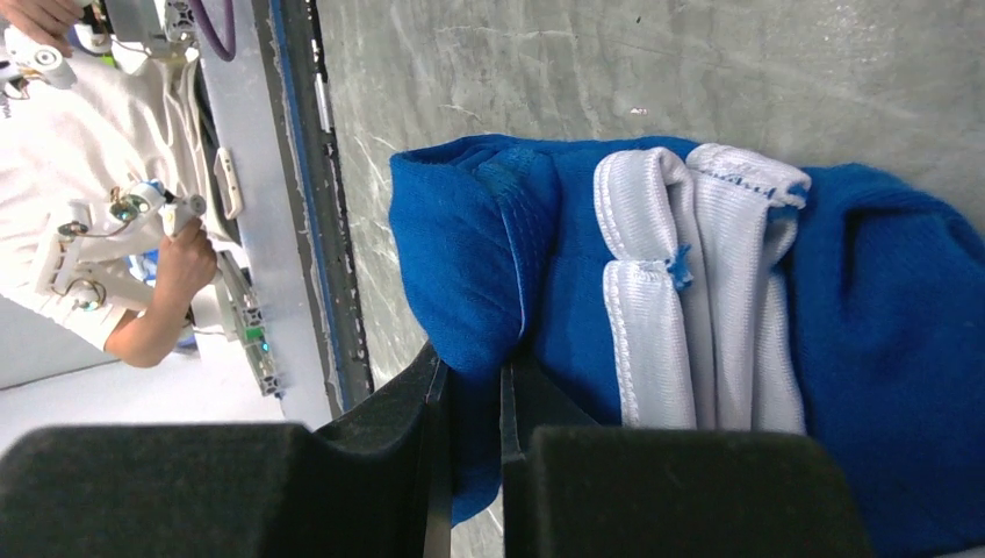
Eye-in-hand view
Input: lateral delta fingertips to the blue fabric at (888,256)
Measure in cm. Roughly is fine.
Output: Maybe 5 cm to the right.
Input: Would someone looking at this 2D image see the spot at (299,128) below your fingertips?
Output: No.
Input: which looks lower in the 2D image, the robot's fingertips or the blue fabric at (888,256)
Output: In the 2D image, the robot's fingertips appear lower than the blue fabric at (888,256).
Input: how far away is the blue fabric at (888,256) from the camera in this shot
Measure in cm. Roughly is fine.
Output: Looks like 6 cm.
